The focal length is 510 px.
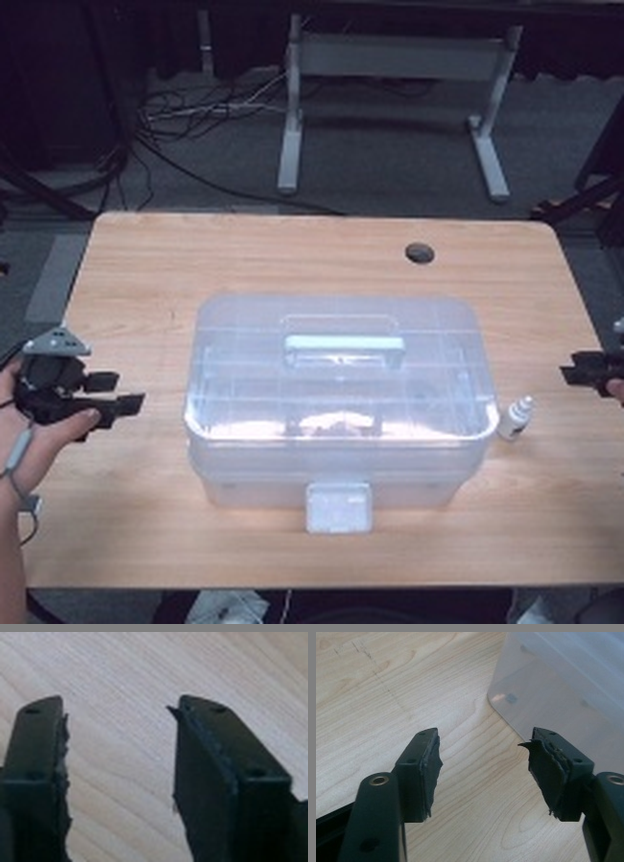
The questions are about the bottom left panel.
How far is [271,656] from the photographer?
0.242 meters

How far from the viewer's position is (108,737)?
21.7cm

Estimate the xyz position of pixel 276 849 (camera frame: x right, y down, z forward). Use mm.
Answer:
(17, 15, 79)

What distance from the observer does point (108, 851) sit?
0.663ft

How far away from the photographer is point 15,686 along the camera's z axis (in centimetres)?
21.8

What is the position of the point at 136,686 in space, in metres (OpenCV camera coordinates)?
(-0.008, -0.027, 0.227)

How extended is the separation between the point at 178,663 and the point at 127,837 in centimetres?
8.3

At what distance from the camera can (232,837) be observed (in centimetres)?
7.7

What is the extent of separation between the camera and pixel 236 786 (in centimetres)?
7.6

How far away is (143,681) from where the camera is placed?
0.228m

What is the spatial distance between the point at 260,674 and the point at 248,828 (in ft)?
0.561

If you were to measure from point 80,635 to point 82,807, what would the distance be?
81 millimetres

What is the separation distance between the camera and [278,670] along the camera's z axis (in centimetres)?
24.0

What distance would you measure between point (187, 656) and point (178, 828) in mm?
79

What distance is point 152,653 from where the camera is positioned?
23.4 cm

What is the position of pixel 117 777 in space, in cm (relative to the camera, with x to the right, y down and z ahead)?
(-1.6, 1.2, 21.2)
